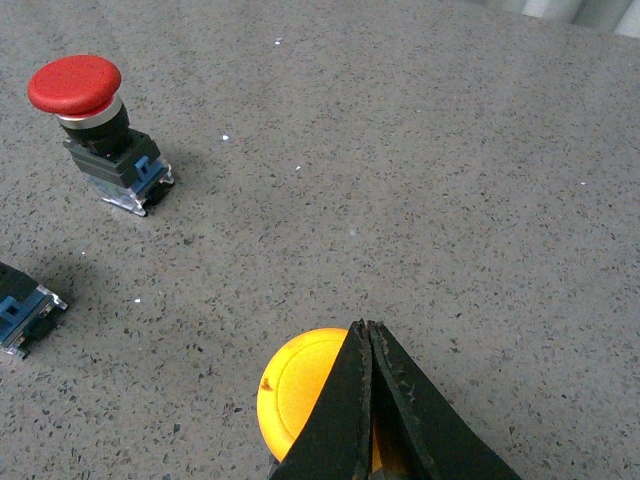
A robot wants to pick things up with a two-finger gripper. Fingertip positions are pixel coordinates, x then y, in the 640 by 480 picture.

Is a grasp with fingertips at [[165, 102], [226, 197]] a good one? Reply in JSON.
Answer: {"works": false, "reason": "slips"}

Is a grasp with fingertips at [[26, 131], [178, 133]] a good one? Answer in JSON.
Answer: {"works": true}

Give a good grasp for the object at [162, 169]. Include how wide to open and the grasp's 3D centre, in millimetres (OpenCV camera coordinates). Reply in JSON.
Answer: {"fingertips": [[39, 155], [160, 108]], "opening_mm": 60, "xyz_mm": [-107, -56, 195]}

